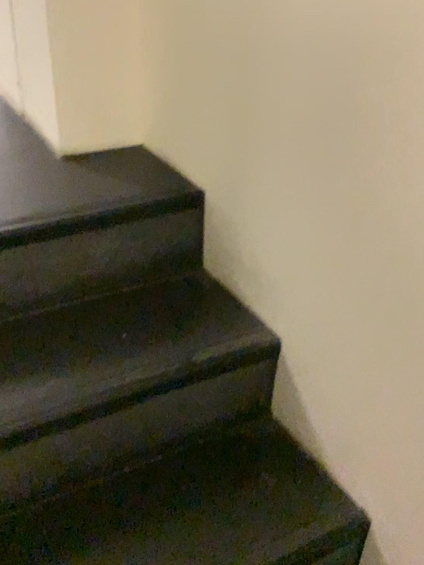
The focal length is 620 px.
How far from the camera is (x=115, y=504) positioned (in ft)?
3.22

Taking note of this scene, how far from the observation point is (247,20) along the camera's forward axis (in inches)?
35.8

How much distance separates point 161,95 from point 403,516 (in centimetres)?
85

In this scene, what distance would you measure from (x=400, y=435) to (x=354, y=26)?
525mm

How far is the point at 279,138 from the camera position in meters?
0.91

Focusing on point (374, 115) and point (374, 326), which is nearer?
point (374, 115)

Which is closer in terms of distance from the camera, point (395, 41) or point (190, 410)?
point (395, 41)

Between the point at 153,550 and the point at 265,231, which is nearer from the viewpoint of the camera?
the point at 153,550

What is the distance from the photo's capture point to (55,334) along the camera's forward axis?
1065 millimetres

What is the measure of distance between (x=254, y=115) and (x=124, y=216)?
31 cm

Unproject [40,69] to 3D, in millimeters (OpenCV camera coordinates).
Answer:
(-372, -462, 1317)

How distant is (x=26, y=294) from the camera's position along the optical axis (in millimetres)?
1091

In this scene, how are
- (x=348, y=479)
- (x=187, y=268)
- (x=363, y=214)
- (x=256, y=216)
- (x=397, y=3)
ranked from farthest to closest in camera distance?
(x=187, y=268), (x=256, y=216), (x=348, y=479), (x=363, y=214), (x=397, y=3)

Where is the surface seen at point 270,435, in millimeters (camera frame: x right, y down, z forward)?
(104, 270, 1105)

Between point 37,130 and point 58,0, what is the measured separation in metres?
0.35

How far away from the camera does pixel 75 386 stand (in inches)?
37.1

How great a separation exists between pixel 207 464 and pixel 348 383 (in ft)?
1.00

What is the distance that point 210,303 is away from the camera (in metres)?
1.15

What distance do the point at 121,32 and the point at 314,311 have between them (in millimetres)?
697

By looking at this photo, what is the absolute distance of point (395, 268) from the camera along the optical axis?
76 cm

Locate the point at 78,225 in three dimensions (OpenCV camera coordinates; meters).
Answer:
(-0.24, -0.10, 1.08)

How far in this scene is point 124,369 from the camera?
993 millimetres

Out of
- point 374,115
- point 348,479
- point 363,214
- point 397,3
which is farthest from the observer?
point 348,479
